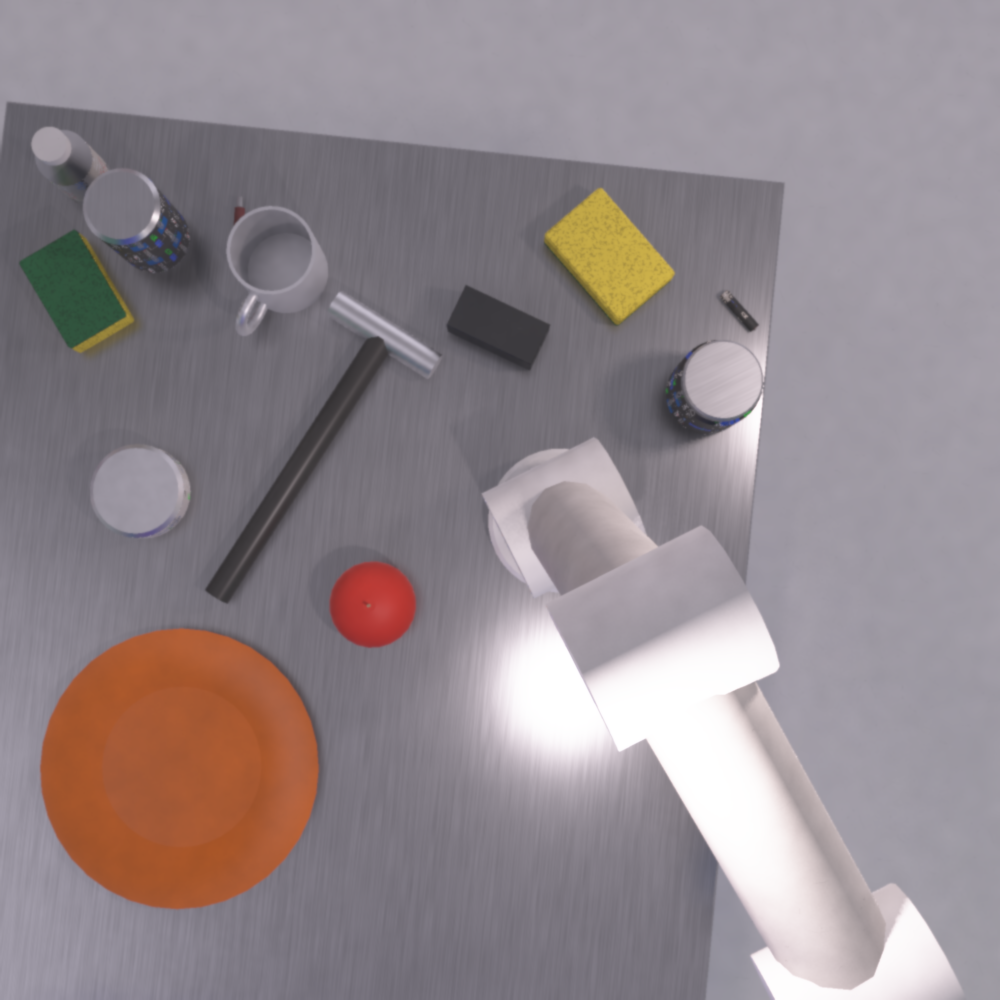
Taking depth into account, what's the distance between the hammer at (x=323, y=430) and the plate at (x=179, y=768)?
34 cm.

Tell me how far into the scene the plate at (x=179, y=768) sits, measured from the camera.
129 cm.

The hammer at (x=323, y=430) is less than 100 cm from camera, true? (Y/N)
N.

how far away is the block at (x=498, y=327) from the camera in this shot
127 cm.

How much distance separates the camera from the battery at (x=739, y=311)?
130 cm.

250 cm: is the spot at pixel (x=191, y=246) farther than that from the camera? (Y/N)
N.

